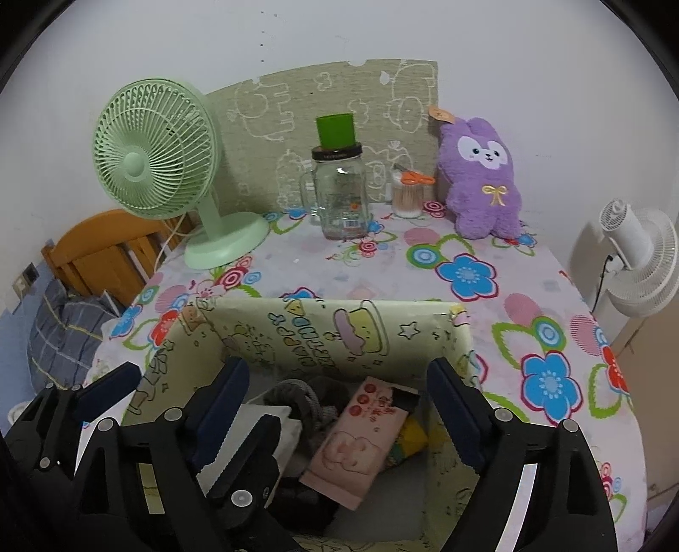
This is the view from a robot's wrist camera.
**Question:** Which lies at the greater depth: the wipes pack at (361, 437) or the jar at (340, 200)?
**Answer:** jar

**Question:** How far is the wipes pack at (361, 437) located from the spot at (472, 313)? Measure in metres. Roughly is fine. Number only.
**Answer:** 0.19

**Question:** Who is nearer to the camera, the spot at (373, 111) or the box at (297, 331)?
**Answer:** box at (297, 331)

